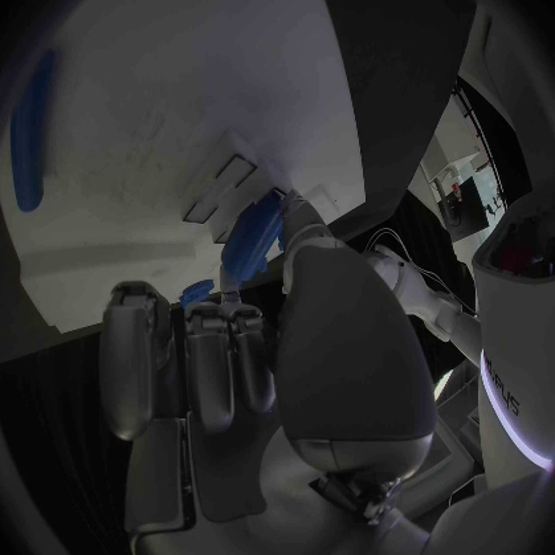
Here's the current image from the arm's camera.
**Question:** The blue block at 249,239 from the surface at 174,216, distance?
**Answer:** Around 61 millimetres.

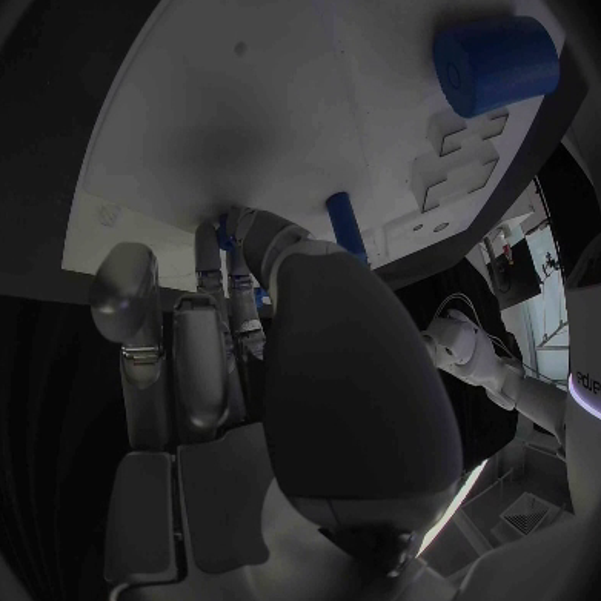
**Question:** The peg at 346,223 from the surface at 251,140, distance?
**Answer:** Around 69 millimetres.

